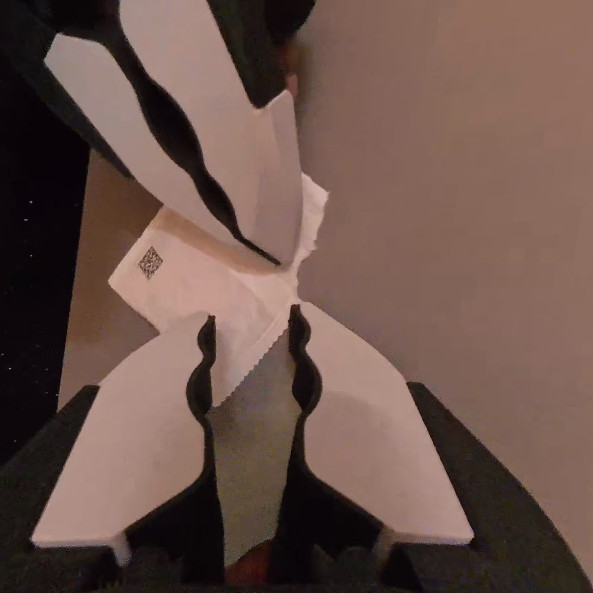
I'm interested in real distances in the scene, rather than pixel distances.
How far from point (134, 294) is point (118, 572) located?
0.14 metres

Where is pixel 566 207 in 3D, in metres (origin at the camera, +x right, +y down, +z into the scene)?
(0.067, -0.021, 0.111)

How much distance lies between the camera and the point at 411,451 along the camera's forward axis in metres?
0.08

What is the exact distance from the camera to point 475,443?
0.08 m

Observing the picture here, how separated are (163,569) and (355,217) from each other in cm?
11.6

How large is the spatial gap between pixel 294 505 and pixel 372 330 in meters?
0.07

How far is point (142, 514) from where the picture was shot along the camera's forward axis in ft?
0.20

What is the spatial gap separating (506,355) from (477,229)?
36 mm

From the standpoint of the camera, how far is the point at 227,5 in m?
0.09

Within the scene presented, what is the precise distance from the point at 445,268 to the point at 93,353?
0.19 m

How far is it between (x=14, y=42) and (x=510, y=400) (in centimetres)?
17.4

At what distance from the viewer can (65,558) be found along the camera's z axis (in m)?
0.05

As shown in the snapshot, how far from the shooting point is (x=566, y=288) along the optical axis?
0.356 ft

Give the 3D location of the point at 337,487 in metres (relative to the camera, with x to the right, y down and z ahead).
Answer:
(0.007, 0.034, 0.067)

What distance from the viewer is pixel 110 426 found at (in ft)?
0.25

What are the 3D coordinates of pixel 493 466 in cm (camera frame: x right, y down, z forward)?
(3.6, 3.2, 7.4)

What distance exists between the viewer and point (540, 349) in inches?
4.29

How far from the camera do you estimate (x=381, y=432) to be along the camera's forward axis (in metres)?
0.08
